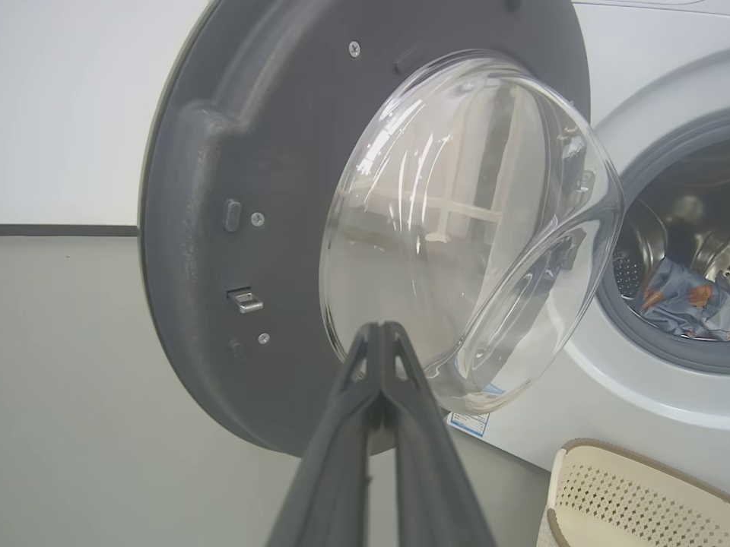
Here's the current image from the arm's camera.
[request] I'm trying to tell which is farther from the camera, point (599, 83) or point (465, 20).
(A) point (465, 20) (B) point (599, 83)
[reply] B
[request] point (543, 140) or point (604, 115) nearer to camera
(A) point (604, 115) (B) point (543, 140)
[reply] B
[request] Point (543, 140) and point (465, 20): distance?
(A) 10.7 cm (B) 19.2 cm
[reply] A
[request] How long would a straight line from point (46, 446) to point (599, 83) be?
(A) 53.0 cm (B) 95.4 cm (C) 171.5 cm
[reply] B
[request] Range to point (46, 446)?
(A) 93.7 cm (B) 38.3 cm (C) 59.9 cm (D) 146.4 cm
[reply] C
